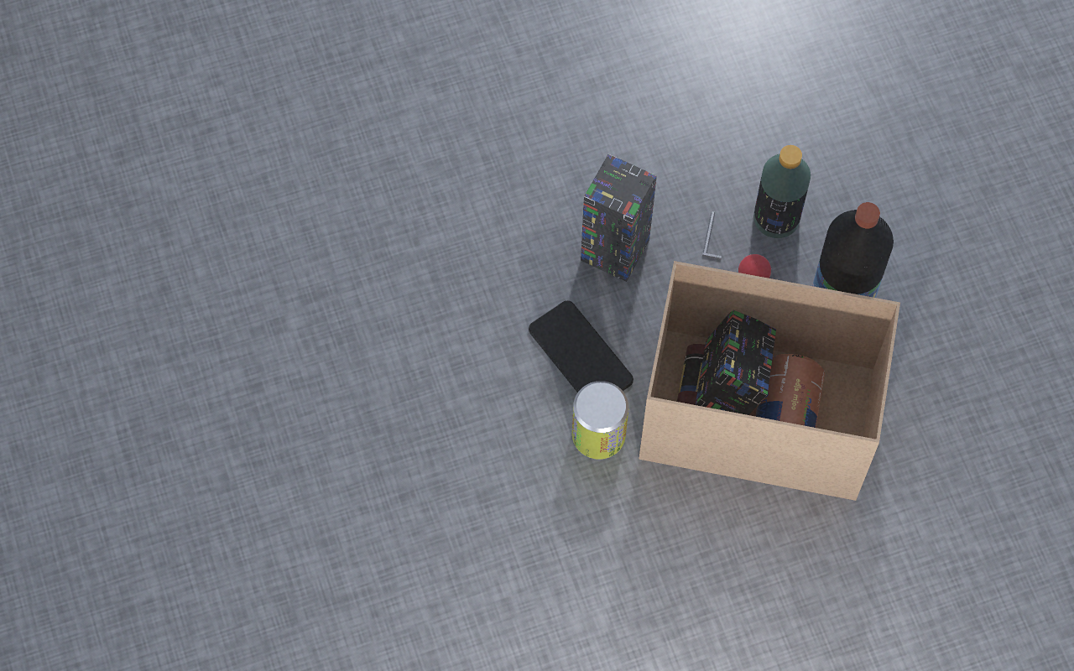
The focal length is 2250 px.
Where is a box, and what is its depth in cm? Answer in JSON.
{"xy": [617, 217], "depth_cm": 303.1}
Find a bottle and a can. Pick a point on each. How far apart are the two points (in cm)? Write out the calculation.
Bottle: pixel (855, 252), depth: about 293.3 cm
Can: pixel (600, 419), depth: about 299.3 cm
Difference in the image plane: about 39.6 cm
Depth difference = 299.3 - 293.3 = 6.0 cm
Straight-line distance = sqrt(difference in the image plane^2 + depth difference^2) = sqrt(39.6^2 + 6.0^2) = 40.1 cm
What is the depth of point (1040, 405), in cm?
312.3
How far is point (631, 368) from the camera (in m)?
3.142
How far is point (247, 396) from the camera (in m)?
3.123
